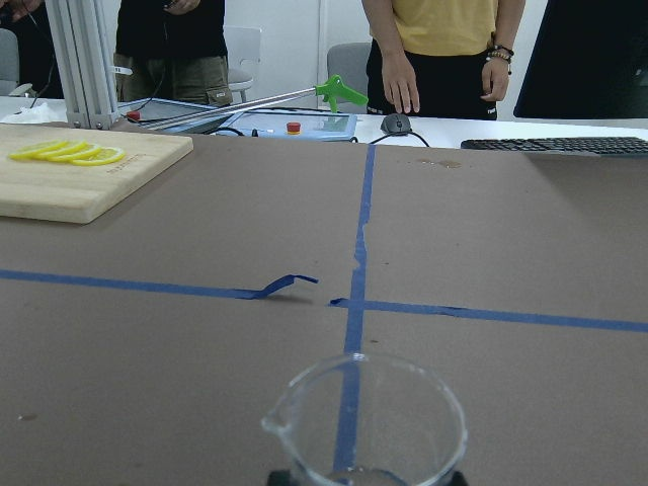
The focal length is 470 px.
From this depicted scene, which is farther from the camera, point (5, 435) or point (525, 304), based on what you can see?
point (525, 304)

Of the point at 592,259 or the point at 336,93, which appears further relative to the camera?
the point at 336,93

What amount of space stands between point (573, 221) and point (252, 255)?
0.307 m

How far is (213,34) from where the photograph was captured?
159.9cm

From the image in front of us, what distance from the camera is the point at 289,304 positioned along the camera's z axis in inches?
12.26

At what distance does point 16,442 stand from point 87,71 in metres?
0.559

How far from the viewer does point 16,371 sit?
0.248 metres

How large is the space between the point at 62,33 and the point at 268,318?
54.4 cm

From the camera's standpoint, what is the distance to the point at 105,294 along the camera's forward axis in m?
0.314

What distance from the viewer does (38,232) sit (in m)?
0.390

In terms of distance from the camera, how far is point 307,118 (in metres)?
1.121

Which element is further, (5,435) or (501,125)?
(501,125)

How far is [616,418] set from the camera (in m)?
0.231

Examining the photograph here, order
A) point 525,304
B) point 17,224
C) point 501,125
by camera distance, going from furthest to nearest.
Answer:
1. point 501,125
2. point 17,224
3. point 525,304

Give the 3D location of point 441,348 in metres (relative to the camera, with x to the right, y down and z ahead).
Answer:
(0.068, 0.063, 0.275)

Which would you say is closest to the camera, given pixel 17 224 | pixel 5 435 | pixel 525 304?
pixel 5 435

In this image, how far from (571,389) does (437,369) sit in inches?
2.75

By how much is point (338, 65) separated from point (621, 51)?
151.8cm

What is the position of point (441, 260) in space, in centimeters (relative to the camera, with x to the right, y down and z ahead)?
(9.2, 1.5, 37.1)

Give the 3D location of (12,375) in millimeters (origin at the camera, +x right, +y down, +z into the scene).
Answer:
(-164, 70, 245)

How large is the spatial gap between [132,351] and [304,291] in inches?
4.56

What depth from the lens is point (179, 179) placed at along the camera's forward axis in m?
0.515

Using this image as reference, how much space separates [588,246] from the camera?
0.401 metres
